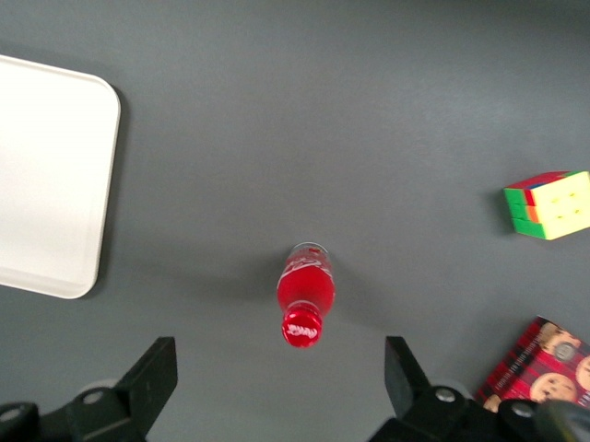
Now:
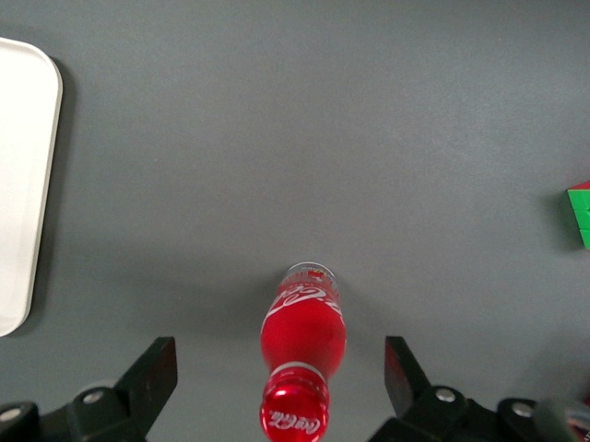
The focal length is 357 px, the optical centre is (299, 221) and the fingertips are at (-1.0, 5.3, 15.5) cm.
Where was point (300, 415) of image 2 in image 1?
[305, 327]
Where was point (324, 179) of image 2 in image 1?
[321, 179]
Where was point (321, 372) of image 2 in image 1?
[318, 308]
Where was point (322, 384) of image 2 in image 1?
[318, 312]
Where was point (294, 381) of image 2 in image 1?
[301, 308]
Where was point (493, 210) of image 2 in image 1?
[448, 203]
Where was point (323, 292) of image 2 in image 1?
[319, 262]
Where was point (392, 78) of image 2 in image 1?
[374, 102]
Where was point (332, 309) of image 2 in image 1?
[325, 273]
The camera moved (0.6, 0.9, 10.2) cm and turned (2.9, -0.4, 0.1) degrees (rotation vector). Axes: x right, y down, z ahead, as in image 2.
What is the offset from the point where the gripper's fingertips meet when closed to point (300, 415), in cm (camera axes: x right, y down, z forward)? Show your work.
In image 1: (305, 327)
Lens distortion: small
Without the rotation = (305, 327) rotated by (-2.9, 0.4, -0.1) degrees = (308, 347)
Disparity in y = 347 − 415 = -68 px
Pixels from centre = 347 − 221 = 126 px
Depth = (focal length × move down − pixels from centre × move ahead) / disparity = (357 × 0.9 − 126 × 10.2) / (-68) = (321.3 − 1285.2) / (-68) = -963.9 / (-68) = 14.2 cm
Right of the camera = (x − centre x) × depth / focal length = (300 − 299) × 14.2 / 357 = 0.0 cm
Down from the camera = (y − centre y) × depth / focal length = (415 − 221) × 14.2 / 357 = 7.7 cm
Offset = (right, down, depth) − fingertips = (0.0, 7.7, 14.2) − (-1.0, 5.3, 15.5) = (1.0, 2.4, -1.3) cm
Between the fingers? no
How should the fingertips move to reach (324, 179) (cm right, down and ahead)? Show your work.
In image 1: (321, 179)
Lens distortion: small
Without the rotation = (321, 179) rotated by (-2.9, 0.4, -0.1) degrees = (323, 197)
Disparity in y = 197 − 179 = 18 px
Pixels from centre = 197 − 221 = -24 px
Depth = (focal length × move down − pixels from centre × move ahead) / disparity = (357 × 0.9 − (-24) × 10.2) / 18 = (321.3 − (-244.8)) / 18 = 566.1 / 18 = 31.5 cm
Right of the camera = (x − centre x) × depth / focal length = (324 − 299) × 31.5 / 357 = 2.2 cm
Down from the camera = (y − centre y) × depth / focal length = (179 − 221) × 31.5 / 357 = -3.7 cm
Offset = (right, down, depth) − fingertips = (2.2, -3.7, 31.5) − (-1.0, 5.3, 15.5) = (3.2, -9.0, 16.0) cm
Between the fingers? no
